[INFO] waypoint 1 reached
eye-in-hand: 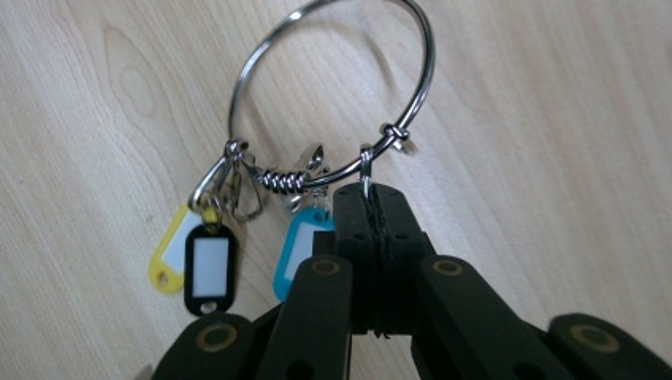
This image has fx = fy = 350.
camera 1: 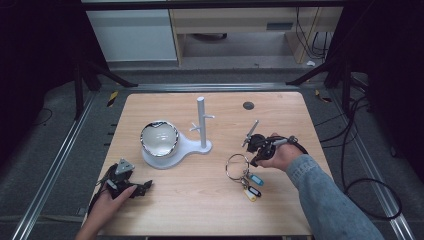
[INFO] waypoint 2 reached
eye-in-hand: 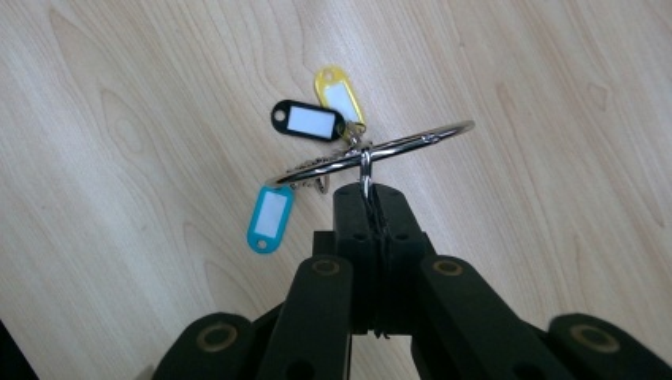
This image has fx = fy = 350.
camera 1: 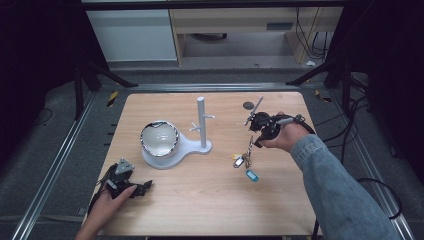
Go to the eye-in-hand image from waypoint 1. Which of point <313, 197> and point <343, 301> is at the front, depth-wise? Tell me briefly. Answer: Point <343, 301>, I think.
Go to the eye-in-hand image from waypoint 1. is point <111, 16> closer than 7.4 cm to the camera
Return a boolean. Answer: False
